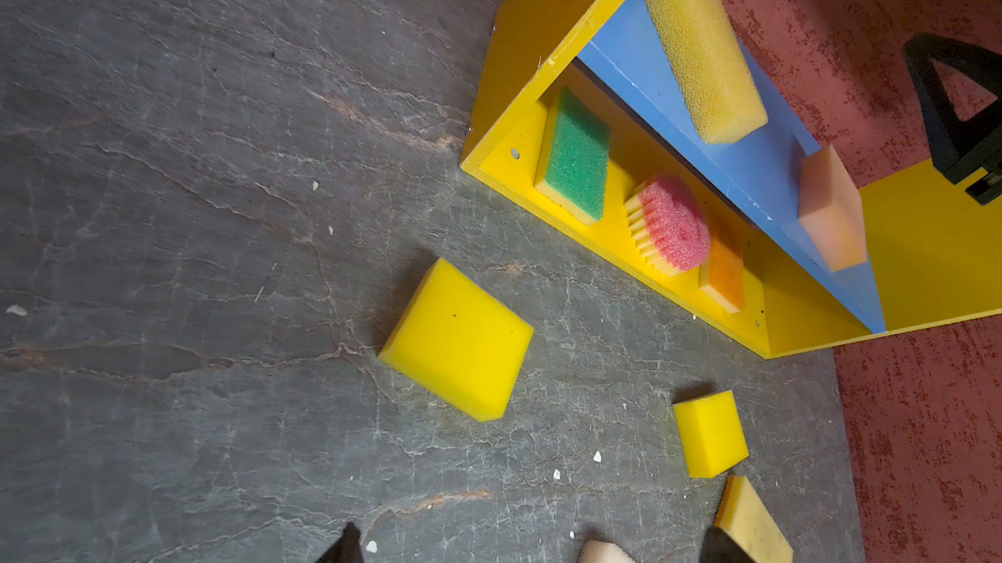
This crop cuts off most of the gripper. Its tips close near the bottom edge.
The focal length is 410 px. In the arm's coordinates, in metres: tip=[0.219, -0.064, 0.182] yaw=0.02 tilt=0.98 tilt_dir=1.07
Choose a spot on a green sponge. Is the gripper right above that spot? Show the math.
Green sponge: pixel (574, 159)
Going straight down, the gripper lands at: (337, 510)
Gap right in the picture ≈ 0.162 m
Gap up in the picture ≈ 0.280 m
Picture right, in the arm's axes = (cos(yaw), sin(yaw)) = (cos(0.02), sin(0.02)) = (1.000, 0.020)
Picture up, in the arm's axes = (-sin(yaw), cos(yaw)) = (-0.020, 1.000)
Move = gap right * picture right + gap up * picture up = 0.162 * (1.000, 0.020) + 0.280 * (-0.020, 1.000) = (0.156, 0.283) m
Goal = tip + move = (0.219, -0.064) + (0.156, 0.283) = (0.375, 0.219) m
Distance to move = sqrt(0.156^2 + 0.283^2) = 0.323 m
Lined up (within 0.02 m)? 0.323 >= 0.02, so no
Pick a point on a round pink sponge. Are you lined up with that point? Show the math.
Round pink sponge: pixel (670, 225)
Going straight down, the gripper lands at: (337, 510)
Gap right in the picture ≈ 0.280 m
Gap up in the picture ≈ 0.246 m
Picture right, in the arm's axes = (cos(yaw), sin(yaw)) = (cos(0.02), sin(0.02)) = (1.000, 0.020)
Picture up, in the arm's axes = (-sin(yaw), cos(yaw)) = (-0.020, 1.000)
Move = gap right * picture right + gap up * picture up = 0.280 * (1.000, 0.020) + 0.246 * (-0.020, 1.000) = (0.275, 0.252) m
Goal = tip + move = (0.219, -0.064) + (0.275, 0.252) = (0.494, 0.188) m
Distance to move = sqrt(0.275^2 + 0.252^2) = 0.373 m
Lined up (within 0.02 m)? 0.373 >= 0.02, so no
